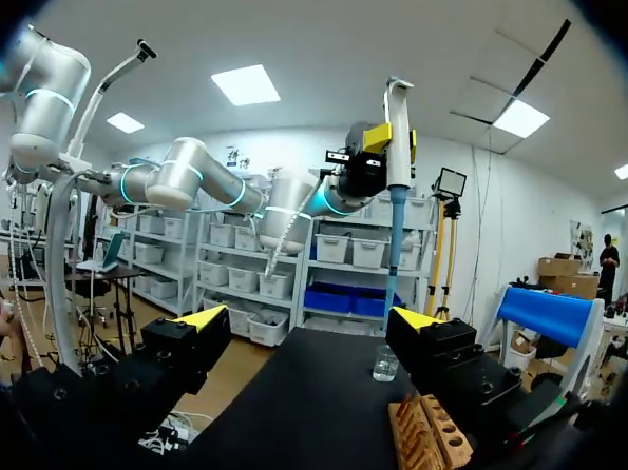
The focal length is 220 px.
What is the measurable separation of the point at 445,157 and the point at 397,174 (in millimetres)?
2819

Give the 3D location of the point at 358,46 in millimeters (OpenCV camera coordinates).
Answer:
(357, -1478, 1259)

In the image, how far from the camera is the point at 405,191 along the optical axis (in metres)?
0.204

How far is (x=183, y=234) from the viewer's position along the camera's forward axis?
2256mm

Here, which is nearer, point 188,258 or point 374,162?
point 374,162

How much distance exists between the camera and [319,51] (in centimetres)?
136.5

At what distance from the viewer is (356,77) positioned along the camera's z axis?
5.421ft

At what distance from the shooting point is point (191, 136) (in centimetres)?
305.1

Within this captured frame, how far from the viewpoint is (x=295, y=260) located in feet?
6.567

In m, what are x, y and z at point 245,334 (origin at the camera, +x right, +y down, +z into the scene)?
(-0.683, 1.002, 2.001)

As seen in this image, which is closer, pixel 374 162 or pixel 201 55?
pixel 374 162

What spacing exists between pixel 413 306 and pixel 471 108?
2.227 m

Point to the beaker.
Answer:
(385,363)

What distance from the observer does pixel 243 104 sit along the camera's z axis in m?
2.258

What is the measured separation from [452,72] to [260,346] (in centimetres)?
313.4

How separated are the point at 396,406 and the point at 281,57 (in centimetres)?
225.4

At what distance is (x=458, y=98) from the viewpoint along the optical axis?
1.537 m

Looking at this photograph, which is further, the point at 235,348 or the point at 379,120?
the point at 379,120
